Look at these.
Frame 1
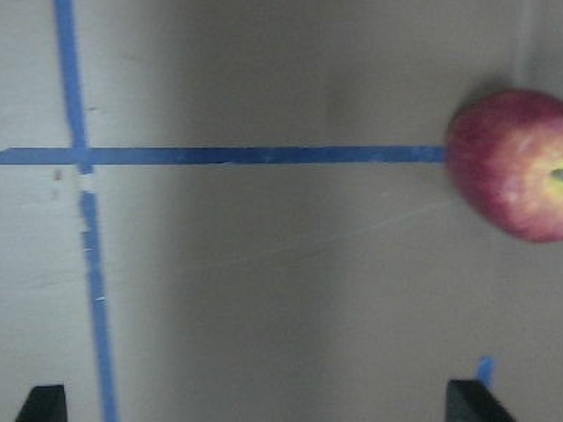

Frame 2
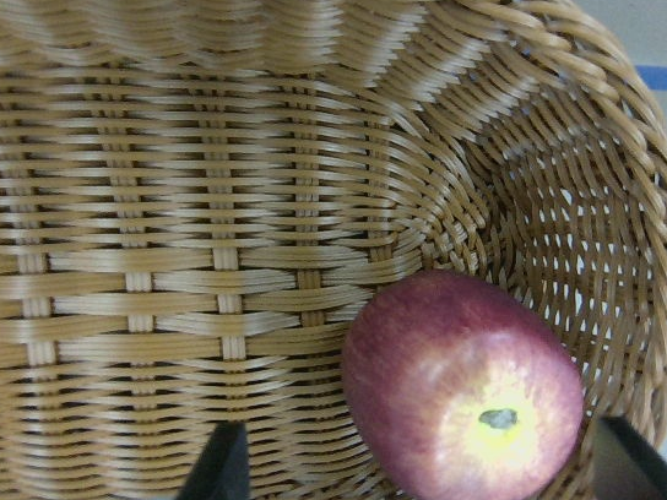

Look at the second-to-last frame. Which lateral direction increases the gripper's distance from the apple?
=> left
